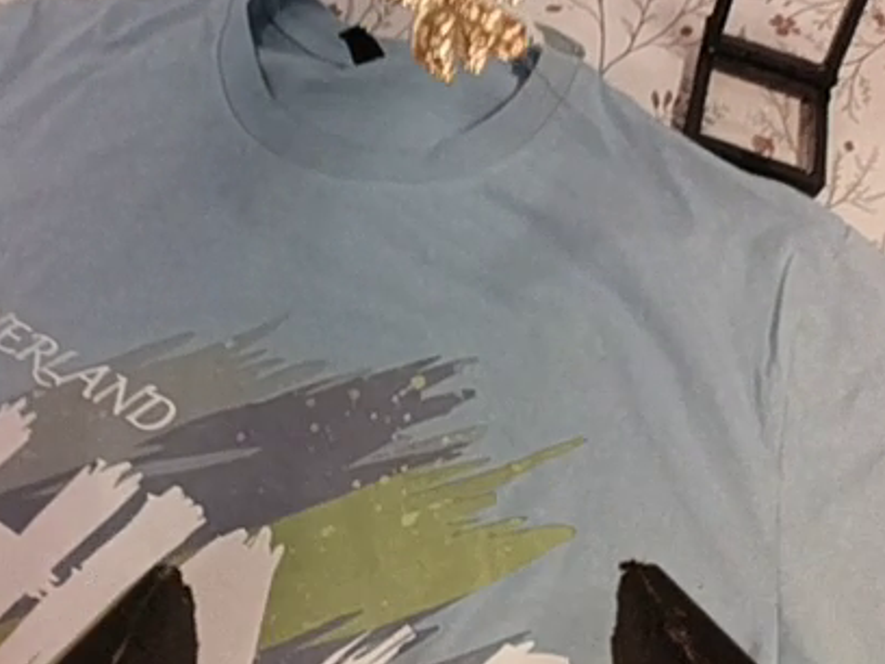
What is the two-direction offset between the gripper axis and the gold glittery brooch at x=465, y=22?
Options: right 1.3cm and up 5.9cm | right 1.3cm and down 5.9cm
right 1.3cm and up 5.9cm
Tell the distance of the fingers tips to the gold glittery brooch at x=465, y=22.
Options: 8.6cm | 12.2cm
12.2cm
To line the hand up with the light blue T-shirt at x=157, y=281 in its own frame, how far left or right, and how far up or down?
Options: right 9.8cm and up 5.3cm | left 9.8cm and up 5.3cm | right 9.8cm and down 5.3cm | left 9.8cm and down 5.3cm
left 9.8cm and down 5.3cm
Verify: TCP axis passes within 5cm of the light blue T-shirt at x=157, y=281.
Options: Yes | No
No
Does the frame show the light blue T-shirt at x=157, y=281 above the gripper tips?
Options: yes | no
yes
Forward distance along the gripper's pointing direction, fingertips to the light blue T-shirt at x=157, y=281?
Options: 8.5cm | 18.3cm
18.3cm
